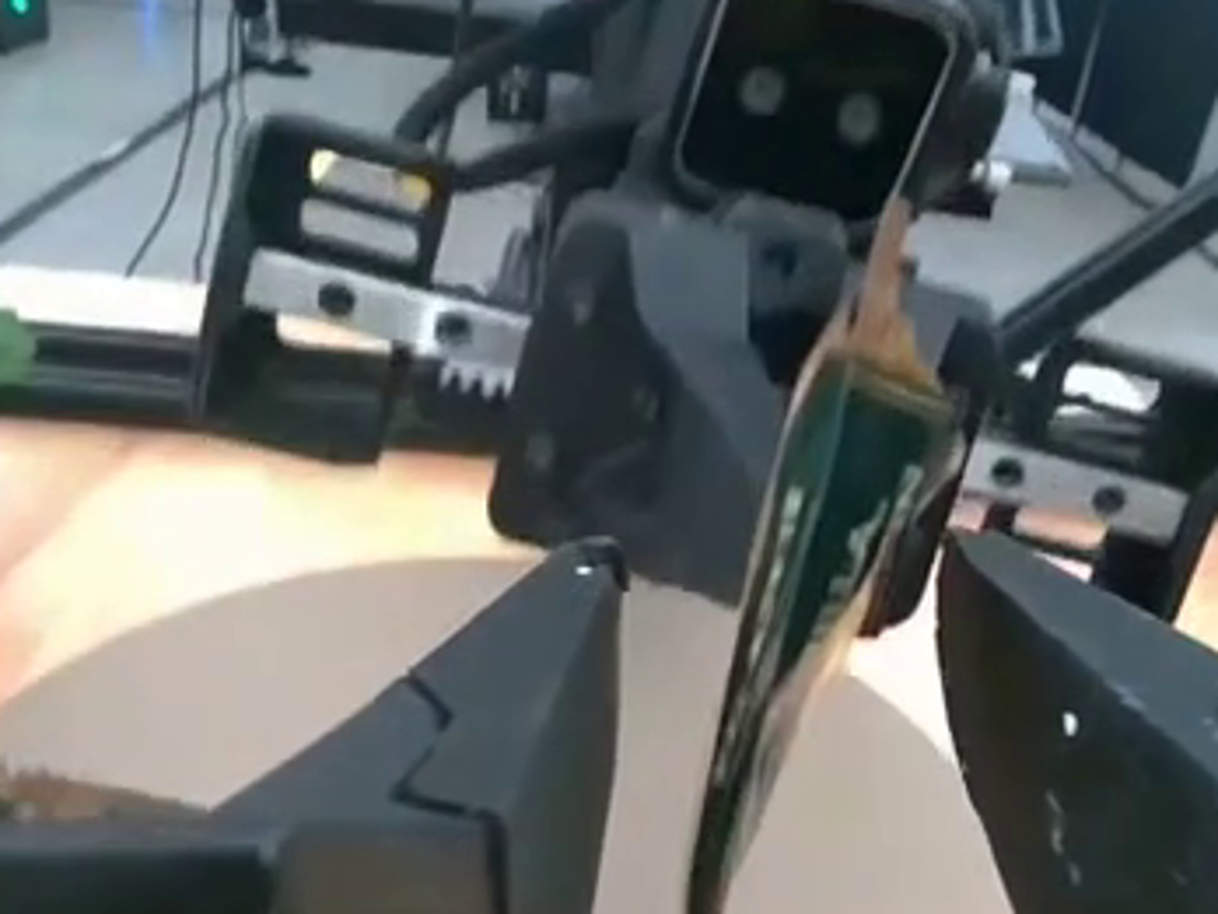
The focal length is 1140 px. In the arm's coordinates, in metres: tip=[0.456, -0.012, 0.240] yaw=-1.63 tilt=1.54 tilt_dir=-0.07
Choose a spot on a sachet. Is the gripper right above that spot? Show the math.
Sachet: pixel (803, 565)
Spot straight below the gripper: below the image
Offset right in the image ~ -0.001 m
Offset up in the image ~ -0.017 m, ignoring height (the point only appears above the landing spot because of the viewpoint)
Image right, in the arm's axes = (cos(yaw), sin(yaw)) = (cos(-1.63), sin(-1.63)) = (-0.059, -0.998)
Image up, in the arm's axes = (-sin(yaw), cos(yaw)) = (0.998, -0.059)
Move = offset right * image right + offset up * image up = -0.001 * (-0.059, -0.998) + (-0.017) * (0.998, -0.059) = (-0.017, 0.002) m
New position = tip + move = (0.456, -0.012) + (-0.017, 0.002) = (0.439, -0.010) m
Distance to move = sqrt((-0.017)**2 + 0.002**2) = 0.017 m
Lined up (within 0.02 m)? 0.017 < 0.02, so yes
